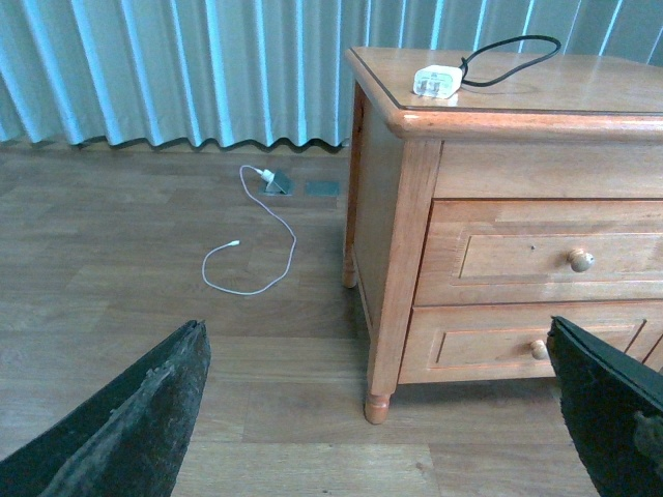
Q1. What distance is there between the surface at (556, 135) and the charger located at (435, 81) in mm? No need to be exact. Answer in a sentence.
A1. The 3D distance between the surface at (556, 135) and the charger located at (435, 81) comes to 125 mm.

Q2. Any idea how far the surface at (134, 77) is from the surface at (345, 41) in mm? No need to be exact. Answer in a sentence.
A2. The distance of the surface at (134, 77) from the surface at (345, 41) is about 810 mm.

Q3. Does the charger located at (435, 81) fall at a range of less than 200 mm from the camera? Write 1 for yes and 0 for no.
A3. 0

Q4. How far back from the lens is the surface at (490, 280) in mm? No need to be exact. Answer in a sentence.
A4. The distance from the camera to the surface at (490, 280) is 498 mm.

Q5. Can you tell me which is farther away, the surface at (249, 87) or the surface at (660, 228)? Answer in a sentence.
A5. Comparing the surface at (660, 228) and the surface at (249, 87), the more distant object is the surface at (249, 87).

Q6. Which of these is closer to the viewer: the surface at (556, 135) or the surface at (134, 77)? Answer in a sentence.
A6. For the surface at (556, 135) versus the surface at (134, 77), closer to the camera is the surface at (556, 135).

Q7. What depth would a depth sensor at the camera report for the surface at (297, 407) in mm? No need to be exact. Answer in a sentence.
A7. The range from the camera to the surface at (297, 407) is 702 mm.

